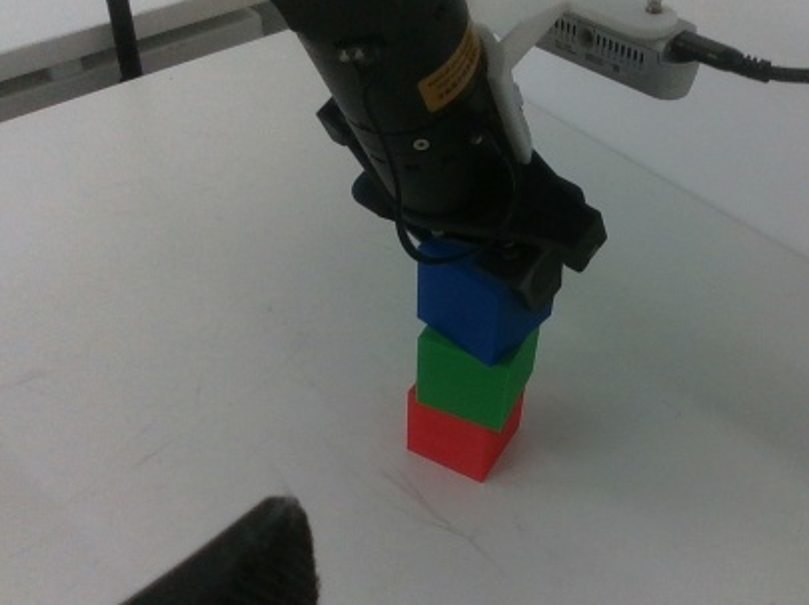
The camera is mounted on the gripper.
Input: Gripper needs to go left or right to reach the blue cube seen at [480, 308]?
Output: left
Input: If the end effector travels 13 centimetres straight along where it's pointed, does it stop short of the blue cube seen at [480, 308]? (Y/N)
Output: Y
